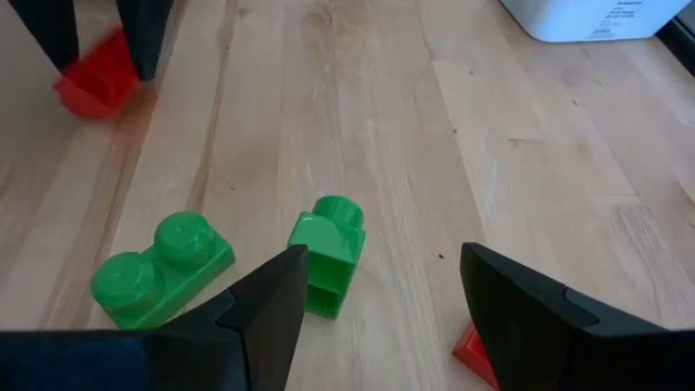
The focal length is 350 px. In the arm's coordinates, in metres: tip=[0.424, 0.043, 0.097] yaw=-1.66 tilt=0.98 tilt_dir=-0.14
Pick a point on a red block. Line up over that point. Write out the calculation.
Red block: pixel (95, 87)
Where the gripper would land: (354, 340)
Gap right in the picture ~ -0.172 m
Gap up in the picture ~ 0.140 m
Picture right, in the arm's axes = (cos(yaw), sin(yaw)) = (cos(-1.66), sin(-1.66)) = (-0.089, -0.996)
Picture up, in the arm's axes = (-sin(yaw), cos(yaw)) = (0.996, -0.089)
Move = gap right * picture right + gap up * picture up = -0.172 * (-0.089, -0.996) + 0.140 * (0.996, -0.089) = (0.155, 0.159) m
New position = tip + move = (0.424, 0.043) + (0.155, 0.159) = (0.579, 0.202) m
Distance to move = sqrt(0.155**2 + 0.159**2) = 0.222 m
Already lined up (within 0.02 m)? 0.222 >= 0.02, so no
